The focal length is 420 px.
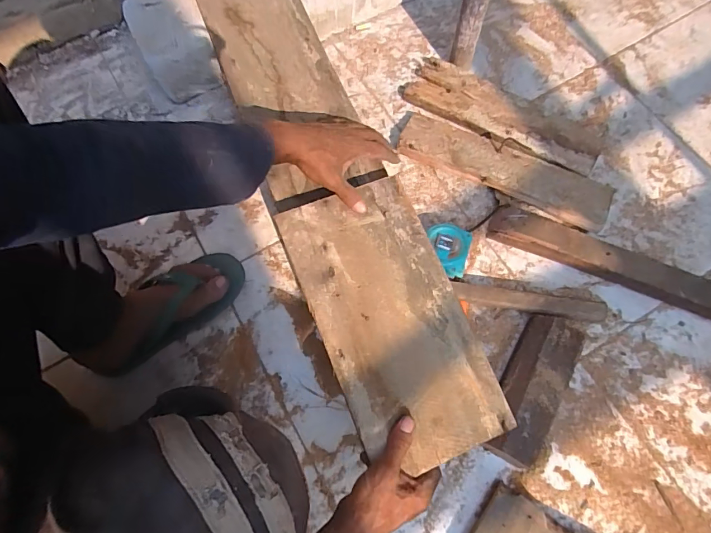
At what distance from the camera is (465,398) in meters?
0.469

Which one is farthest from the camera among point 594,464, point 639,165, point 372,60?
point 372,60

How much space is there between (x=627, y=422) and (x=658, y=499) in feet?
0.317

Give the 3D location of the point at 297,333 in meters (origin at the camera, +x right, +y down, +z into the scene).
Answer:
(-0.088, 0.102, 0.631)

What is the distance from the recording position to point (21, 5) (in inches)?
30.71

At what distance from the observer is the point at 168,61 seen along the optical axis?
0.707m

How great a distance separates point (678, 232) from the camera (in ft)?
2.197

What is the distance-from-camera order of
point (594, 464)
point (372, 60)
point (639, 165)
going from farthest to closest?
1. point (372, 60)
2. point (639, 165)
3. point (594, 464)

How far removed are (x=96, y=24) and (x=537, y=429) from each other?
105.4cm

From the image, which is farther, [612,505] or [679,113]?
[679,113]

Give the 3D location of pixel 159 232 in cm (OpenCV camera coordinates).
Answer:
(-32.6, -5.6, 69.1)

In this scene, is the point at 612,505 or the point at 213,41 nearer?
the point at 612,505

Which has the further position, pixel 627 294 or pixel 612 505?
pixel 627 294

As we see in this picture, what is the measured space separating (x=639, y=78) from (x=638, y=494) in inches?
27.80

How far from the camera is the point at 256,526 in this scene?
0.729 ft

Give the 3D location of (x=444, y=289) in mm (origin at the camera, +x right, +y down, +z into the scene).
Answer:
(109, 28, 511)

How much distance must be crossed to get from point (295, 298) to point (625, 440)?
508 mm

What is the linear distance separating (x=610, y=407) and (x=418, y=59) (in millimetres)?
674

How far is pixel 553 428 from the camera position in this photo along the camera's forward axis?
57.9 cm

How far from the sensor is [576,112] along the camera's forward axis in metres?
0.747

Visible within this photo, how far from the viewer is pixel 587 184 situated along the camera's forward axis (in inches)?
26.73

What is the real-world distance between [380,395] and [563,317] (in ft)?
1.043

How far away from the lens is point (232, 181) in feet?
1.458
